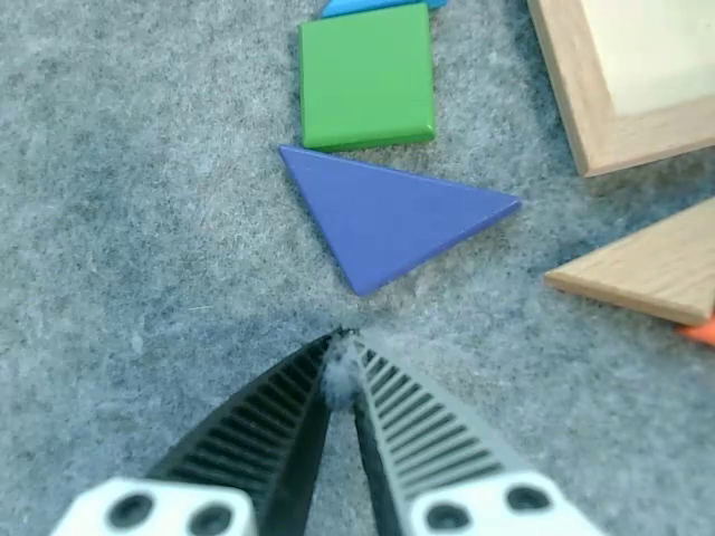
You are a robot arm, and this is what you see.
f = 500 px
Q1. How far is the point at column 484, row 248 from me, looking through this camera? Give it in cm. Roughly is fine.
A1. 13 centimeters.

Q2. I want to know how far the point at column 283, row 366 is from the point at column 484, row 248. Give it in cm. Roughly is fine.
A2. 6 centimeters.

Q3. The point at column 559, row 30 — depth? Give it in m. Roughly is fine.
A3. 0.12 meters.

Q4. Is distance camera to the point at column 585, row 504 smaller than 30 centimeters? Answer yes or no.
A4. Yes.

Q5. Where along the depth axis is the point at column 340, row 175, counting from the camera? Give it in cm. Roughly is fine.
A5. 13 centimeters.

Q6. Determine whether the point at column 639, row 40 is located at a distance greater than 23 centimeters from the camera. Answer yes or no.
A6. No.

